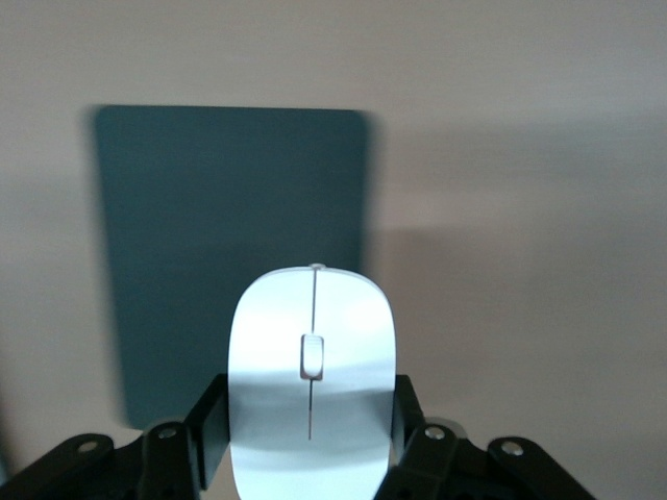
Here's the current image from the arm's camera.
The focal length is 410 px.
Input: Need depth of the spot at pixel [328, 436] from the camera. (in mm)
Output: 137mm.
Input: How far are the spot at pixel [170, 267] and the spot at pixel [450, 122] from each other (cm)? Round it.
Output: 18cm.
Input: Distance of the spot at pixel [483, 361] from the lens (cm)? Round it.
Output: 25cm.
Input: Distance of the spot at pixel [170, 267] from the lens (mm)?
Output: 241mm.
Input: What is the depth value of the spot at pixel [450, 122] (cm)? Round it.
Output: 22cm.
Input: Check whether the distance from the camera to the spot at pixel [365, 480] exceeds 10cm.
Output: Yes.
